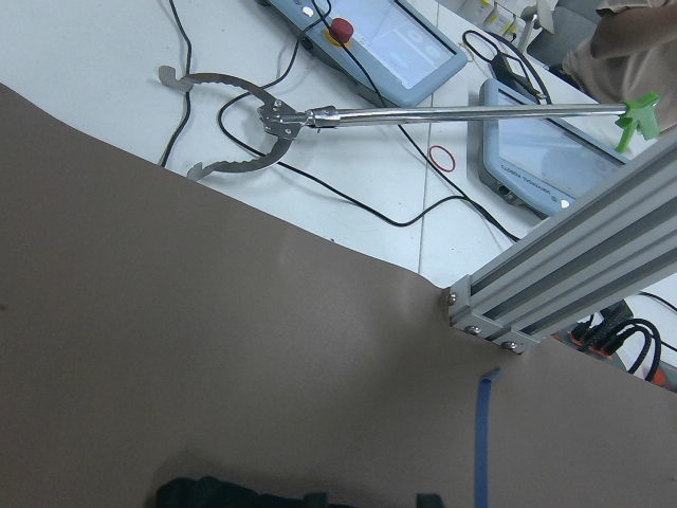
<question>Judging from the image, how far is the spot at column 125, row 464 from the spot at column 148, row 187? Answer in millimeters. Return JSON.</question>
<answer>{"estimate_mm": 155}</answer>
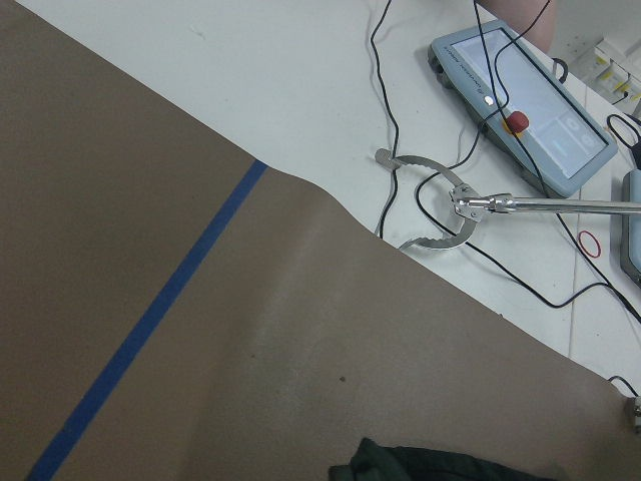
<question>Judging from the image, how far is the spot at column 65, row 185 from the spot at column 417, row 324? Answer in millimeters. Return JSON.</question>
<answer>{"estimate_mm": 252}</answer>
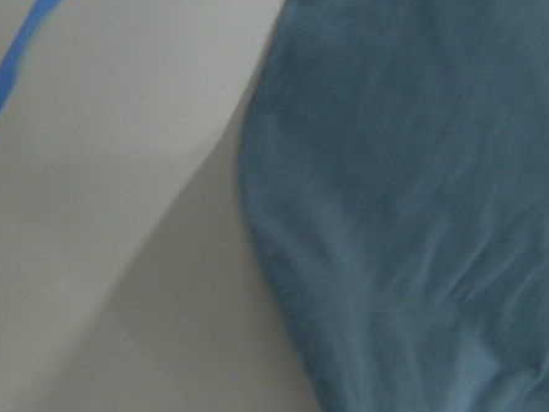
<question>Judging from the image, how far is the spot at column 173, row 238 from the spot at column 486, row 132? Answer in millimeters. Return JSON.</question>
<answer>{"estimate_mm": 214}</answer>
